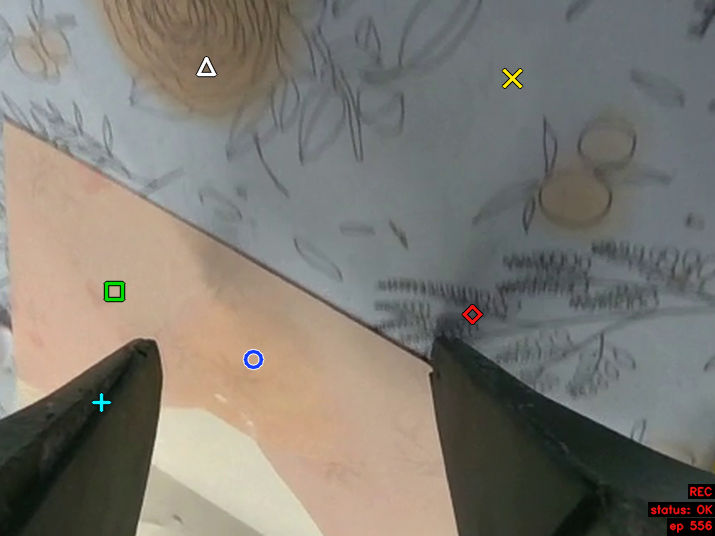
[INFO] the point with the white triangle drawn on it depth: 0.135 m
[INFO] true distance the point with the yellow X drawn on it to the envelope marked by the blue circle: 0.101 m
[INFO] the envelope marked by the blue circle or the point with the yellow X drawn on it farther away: The envelope marked by the blue circle
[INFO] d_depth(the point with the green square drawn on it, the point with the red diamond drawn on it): 0.047 m
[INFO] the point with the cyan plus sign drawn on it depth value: 0.103 m
